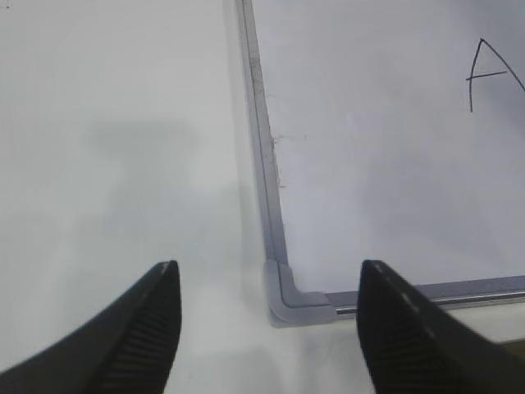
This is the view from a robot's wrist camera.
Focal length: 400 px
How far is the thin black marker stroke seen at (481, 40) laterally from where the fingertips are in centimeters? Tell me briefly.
Close to 22.4 centimeters right.

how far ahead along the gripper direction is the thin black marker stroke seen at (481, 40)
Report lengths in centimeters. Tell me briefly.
Approximately 35.0 centimeters.

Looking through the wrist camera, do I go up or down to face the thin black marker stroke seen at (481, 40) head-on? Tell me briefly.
The answer is up.

